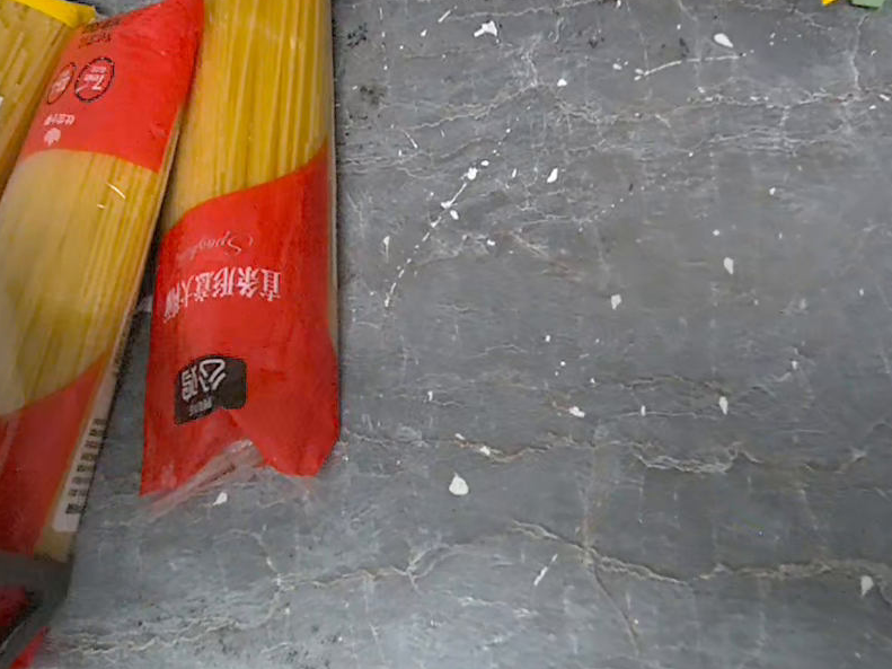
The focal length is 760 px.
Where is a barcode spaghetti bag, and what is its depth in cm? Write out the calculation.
Position in the image: (244, 326)
Edge pixels: (175, 167), (332, 172)
Size in pixels = sqrt((332 - 175)^2 + (172 - 167)^2) = 157 px
Real size: about 6.5 cm
Distance from the camera = focal length * real size / size in pixels = 760 * 6.5 / 157 = 31.5 cm
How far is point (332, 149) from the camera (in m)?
0.337
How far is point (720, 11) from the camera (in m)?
0.357
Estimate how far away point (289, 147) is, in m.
0.319
